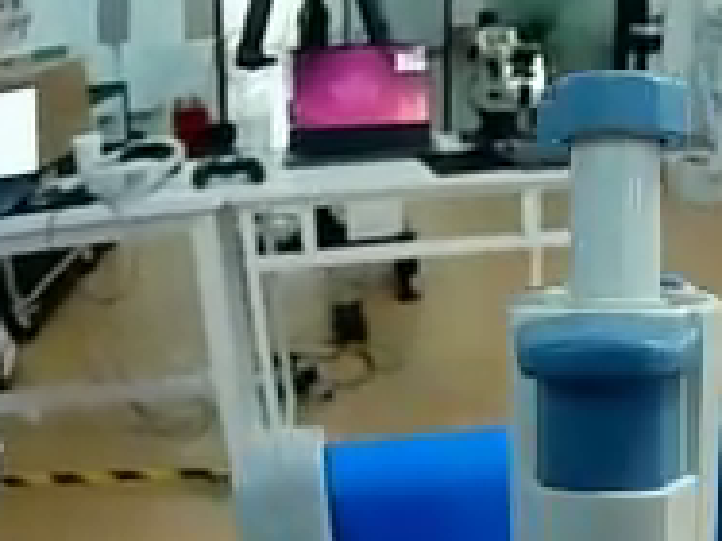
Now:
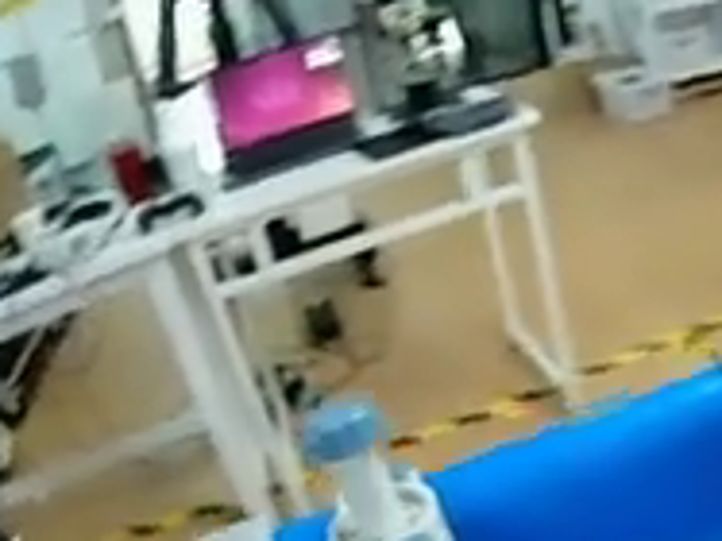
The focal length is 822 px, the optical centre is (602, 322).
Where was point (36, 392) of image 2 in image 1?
[53, 313]
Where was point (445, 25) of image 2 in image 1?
[536, 60]
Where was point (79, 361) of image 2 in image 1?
[107, 292]
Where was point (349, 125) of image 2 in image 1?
[420, 135]
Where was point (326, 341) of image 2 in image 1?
[347, 341]
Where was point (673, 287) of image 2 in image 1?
hidden
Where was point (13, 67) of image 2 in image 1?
out of view
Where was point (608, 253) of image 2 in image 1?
hidden
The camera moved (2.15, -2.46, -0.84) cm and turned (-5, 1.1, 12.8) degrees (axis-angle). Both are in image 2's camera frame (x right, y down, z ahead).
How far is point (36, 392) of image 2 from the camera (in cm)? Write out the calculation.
Match in image 1: (53, 313)
Lens distortion: too large to triangulate
Depth ≈ 264.1 cm
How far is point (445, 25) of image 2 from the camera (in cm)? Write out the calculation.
Match in image 1: (536, 60)
Lens distortion: too large to triangulate
Depth ≈ 169.8 cm
